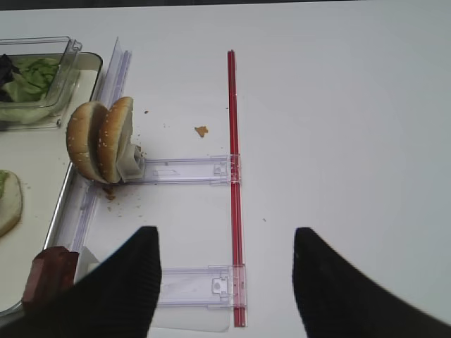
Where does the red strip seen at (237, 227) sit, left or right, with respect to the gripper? right
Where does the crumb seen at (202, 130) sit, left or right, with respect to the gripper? left
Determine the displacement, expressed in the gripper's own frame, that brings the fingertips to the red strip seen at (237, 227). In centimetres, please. right 1.2 centimetres, down 12.8 centimetres, forward 21.4 centimetres
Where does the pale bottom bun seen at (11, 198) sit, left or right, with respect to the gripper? left
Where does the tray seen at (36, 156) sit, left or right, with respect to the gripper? left
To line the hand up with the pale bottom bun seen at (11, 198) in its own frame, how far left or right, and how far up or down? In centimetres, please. left 23.2 centimetres, down 10.5 centimetres
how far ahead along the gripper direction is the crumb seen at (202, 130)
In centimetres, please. 33.1 centimetres
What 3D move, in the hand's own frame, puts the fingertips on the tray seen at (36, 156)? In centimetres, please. left 23.1 centimetres, down 8.0 centimetres, forward 29.8 centimetres
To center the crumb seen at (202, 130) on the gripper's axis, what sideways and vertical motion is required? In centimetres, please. left 3.0 centimetres, down 5.7 centimetres
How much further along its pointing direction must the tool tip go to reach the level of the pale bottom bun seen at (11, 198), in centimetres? 23.5 centimetres
